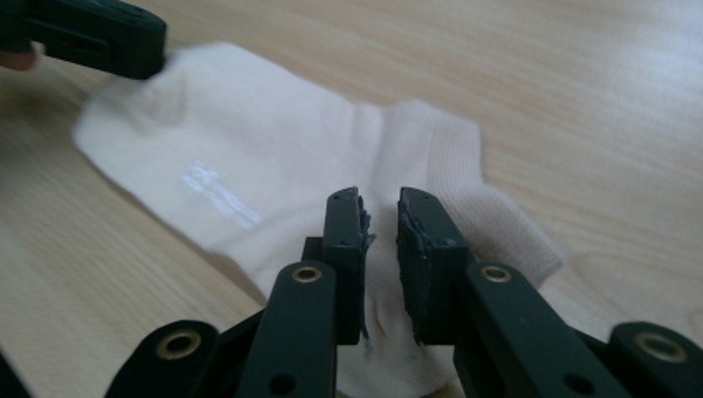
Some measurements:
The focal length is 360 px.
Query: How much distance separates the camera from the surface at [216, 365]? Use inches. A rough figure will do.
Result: 2 in
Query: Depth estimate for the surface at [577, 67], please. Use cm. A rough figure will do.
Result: 14 cm
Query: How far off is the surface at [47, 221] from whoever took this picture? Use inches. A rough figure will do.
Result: 6 in
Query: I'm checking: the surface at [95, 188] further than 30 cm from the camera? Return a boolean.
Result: False
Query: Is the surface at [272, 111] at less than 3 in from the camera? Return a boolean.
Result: False
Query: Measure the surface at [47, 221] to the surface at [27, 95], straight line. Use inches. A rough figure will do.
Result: 4 in
